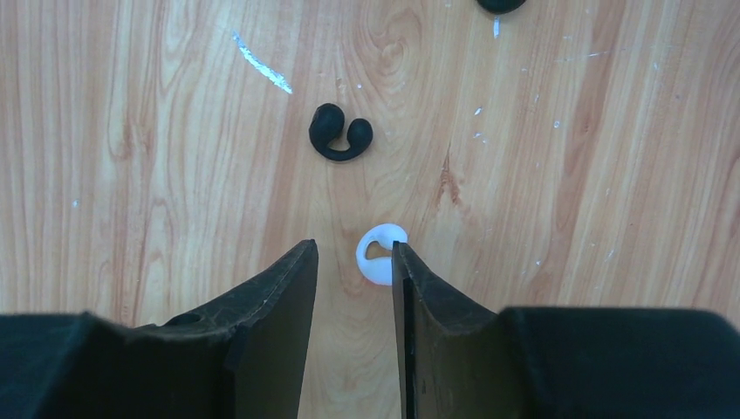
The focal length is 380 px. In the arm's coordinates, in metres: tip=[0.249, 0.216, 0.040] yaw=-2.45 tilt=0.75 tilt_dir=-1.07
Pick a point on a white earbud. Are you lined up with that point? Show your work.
White earbud: at (368, 266)
Spot straight below the gripper: (344, 237)
Error right in the image ≈ 0.011 m
Error up in the image ≈ -0.015 m
Image right, in the arm's axes = (cos(yaw), sin(yaw)) = (cos(-2.45), sin(-2.45)) = (-0.770, -0.638)
Image up, in the arm's axes = (-sin(yaw), cos(yaw)) = (0.638, -0.770)
Move = error right * image right + error up * image up = 0.011 * (-0.770, -0.638) + (-0.015) * (0.638, -0.770) = (-0.018, 0.005) m
New position = tip + move = (0.249, 0.216) + (-0.018, 0.005) = (0.231, 0.221) m
Distance to move = sqrt((-0.018)^2 + 0.005^2) = 0.019 m
Lined up (within 0.02 m)? 0.019 < 0.02, so yes
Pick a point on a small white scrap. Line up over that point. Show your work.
Small white scrap: at (496, 19)
Spot straight below the gripper: (344, 237)
Error right in the image ≈ 0.072 m
Error up in the image ≈ 0.099 m
Image right, in the arm's axes = (cos(yaw), sin(yaw)) = (cos(-2.45), sin(-2.45)) = (-0.770, -0.638)
Image up, in the arm's axes = (-sin(yaw), cos(yaw)) = (0.638, -0.770)
Move = error right * image right + error up * image up = 0.072 * (-0.770, -0.638) + 0.099 * (0.638, -0.770) = (0.008, -0.122) m
New position = tip + move = (0.249, 0.216) + (0.008, -0.122) = (0.257, 0.094) m
Distance to move = sqrt(0.008^2 + (-0.122)^2) = 0.122 m
Lined up to begin with (within 0.02 m)? 0.122 >= 0.02, so no
